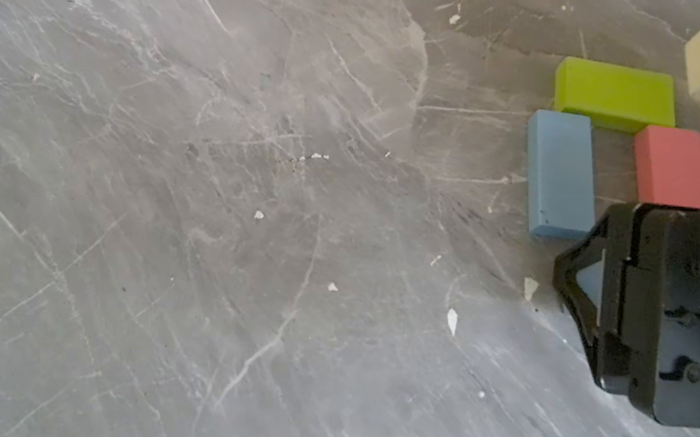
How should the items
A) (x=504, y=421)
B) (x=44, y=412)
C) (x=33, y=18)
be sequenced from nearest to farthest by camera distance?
(x=44, y=412) < (x=504, y=421) < (x=33, y=18)

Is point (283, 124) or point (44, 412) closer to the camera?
point (44, 412)

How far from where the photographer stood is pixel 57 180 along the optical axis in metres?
0.282

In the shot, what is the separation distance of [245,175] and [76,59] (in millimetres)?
112

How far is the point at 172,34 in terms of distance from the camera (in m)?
0.312

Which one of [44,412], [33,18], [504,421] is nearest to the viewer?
[44,412]

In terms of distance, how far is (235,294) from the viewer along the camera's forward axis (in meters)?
0.279

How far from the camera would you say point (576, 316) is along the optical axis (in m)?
0.256

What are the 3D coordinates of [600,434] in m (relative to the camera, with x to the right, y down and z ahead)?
(0.116, 0.093, 0.283)

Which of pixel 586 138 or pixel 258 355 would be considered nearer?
pixel 258 355

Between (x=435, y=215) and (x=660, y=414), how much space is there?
135 millimetres

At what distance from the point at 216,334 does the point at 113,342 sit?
4.7 cm

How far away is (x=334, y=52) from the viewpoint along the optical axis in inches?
12.62

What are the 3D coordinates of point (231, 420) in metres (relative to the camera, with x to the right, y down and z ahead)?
(-0.054, 0.084, 0.264)

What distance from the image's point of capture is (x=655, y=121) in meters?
0.314

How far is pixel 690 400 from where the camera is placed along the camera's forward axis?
0.638 ft

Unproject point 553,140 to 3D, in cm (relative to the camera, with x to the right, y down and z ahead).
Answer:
(10.4, -3.9, 30.3)

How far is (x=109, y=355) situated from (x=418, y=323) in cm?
14.6

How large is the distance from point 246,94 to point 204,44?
38mm

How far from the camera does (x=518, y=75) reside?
0.330 metres

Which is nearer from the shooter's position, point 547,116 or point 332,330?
point 332,330

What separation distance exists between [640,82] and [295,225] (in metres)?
0.200

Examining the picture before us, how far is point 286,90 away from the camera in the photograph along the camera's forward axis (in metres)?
0.311
